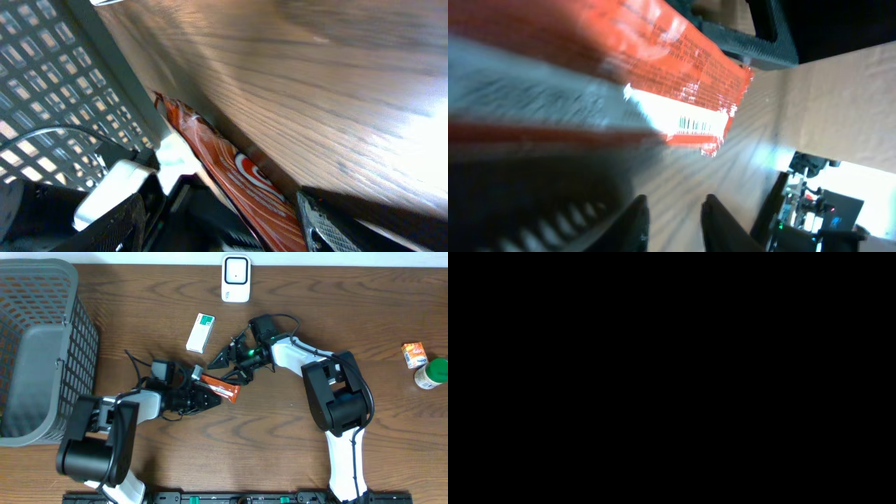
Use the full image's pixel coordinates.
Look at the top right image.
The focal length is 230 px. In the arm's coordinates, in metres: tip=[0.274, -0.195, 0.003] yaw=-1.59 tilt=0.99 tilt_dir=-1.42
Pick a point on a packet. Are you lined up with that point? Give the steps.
Packet: pixel (686, 77)
Spot straight below the gripper: (641, 193)
Gap right in the image: about 0.022 m
Gap up in the image: about 0.051 m
Image right, in the arm's axes = (cos(yaw), sin(yaw)) = (cos(-1.59), sin(-1.59)) = (-0.019, -1.000)
Image up, in the arm's axes = (-sin(yaw), cos(yaw)) = (1.000, -0.019)
Move = gap right * image right + gap up * image up = 0.022 * (-0.019, -1.000) + 0.051 * (1.000, -0.019) = (0.051, -0.023) m
Target = tip + move = (0.274, -0.195) + (0.051, -0.023) = (0.325, -0.218) m
Length of the move = sqrt(0.051^2 + (-0.023)^2) = 0.056 m
Lined up (within 0.02 m)? 0.056 >= 0.02, so no
